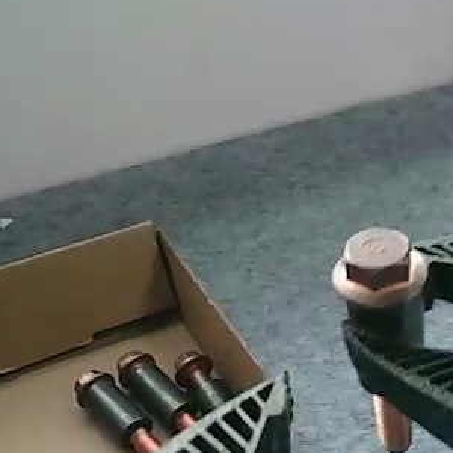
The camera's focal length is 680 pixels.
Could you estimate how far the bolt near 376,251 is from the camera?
15 cm
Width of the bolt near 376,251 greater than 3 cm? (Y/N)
N
